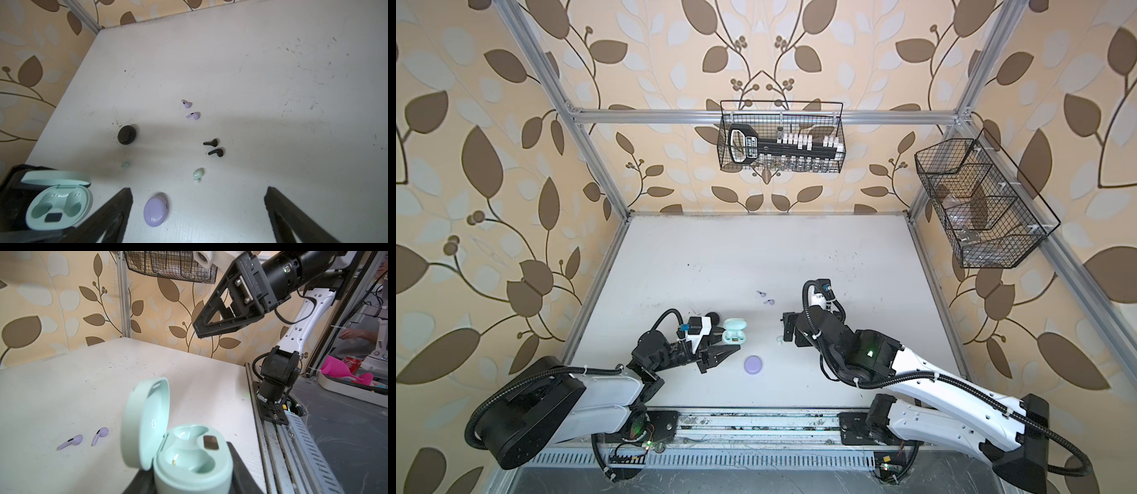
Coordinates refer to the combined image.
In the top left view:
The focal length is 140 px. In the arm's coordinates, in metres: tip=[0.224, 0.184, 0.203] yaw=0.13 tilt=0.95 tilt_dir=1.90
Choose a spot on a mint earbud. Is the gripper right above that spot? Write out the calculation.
Mint earbud: at (198, 174)
Spot straight below the gripper: (225, 191)
Offset right in the image ~ -0.052 m
Offset up in the image ~ 0.030 m
Image right, in the arm's axes = (cos(yaw), sin(yaw)) = (cos(0.13), sin(0.13)) = (0.992, 0.130)
Image up, in the arm's axes = (-sin(yaw), cos(yaw)) = (-0.130, 0.992)
Move = offset right * image right + offset up * image up = -0.052 * (0.992, 0.130) + 0.030 * (-0.130, 0.992) = (-0.055, 0.023) m
Target = tip + move = (0.224, 0.184) + (-0.055, 0.023) = (0.169, 0.207) m
Distance to move = sqrt((-0.055)**2 + 0.023**2) = 0.060 m
Lined up (within 0.02 m)? 0.060 >= 0.02, so no
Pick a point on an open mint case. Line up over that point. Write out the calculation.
Open mint case: at (58, 201)
Spot straight below the gripper: (225, 191)
Offset right in the image ~ -0.176 m
Offset up in the image ~ -0.007 m
Image right, in the arm's axes = (cos(yaw), sin(yaw)) = (cos(0.13), sin(0.13)) = (0.992, 0.130)
Image up, in the arm's axes = (-sin(yaw), cos(yaw)) = (-0.130, 0.992)
Move = offset right * image right + offset up * image up = -0.176 * (0.992, 0.130) + (-0.007) * (-0.130, 0.992) = (-0.174, -0.030) m
Target = tip + move = (0.224, 0.184) + (-0.174, -0.030) = (0.050, 0.154) m
Distance to move = sqrt((-0.174)**2 + (-0.030)**2) = 0.177 m
Lined up before the move (within 0.02 m)? 0.177 >= 0.02, so no
